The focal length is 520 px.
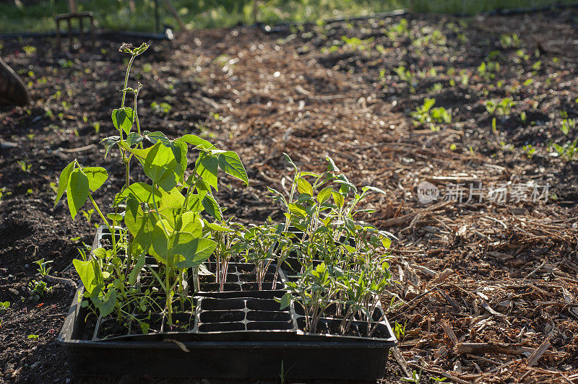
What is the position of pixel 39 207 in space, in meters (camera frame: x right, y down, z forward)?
(-1.47, 0.09, 3.08)

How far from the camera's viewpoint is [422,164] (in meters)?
3.77

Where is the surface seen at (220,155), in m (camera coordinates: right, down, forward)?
(-0.23, -0.12, 1.71)

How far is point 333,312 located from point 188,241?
70 cm

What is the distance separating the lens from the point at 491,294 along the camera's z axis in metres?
2.41

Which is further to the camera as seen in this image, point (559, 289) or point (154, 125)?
point (154, 125)

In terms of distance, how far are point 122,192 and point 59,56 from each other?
5323mm

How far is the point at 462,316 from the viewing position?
2.31 m

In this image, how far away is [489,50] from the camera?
6242 mm

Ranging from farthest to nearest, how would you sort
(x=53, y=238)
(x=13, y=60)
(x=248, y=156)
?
(x=13, y=60) > (x=248, y=156) > (x=53, y=238)

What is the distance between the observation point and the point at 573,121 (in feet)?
13.5

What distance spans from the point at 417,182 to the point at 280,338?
2.00 metres

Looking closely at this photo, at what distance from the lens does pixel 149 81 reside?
17.0ft

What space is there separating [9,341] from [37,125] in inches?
109

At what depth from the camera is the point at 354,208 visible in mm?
3266

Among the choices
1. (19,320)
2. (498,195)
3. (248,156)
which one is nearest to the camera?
(19,320)

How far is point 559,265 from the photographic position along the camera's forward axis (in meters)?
2.57

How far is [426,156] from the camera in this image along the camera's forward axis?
3.87 metres

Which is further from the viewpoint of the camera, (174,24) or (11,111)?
(174,24)

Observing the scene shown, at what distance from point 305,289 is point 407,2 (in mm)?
8565

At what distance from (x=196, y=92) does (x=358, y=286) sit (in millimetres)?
3966

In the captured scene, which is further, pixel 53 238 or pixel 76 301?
pixel 53 238

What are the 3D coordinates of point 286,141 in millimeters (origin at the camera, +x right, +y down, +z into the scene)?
(-20, -400, 4105)
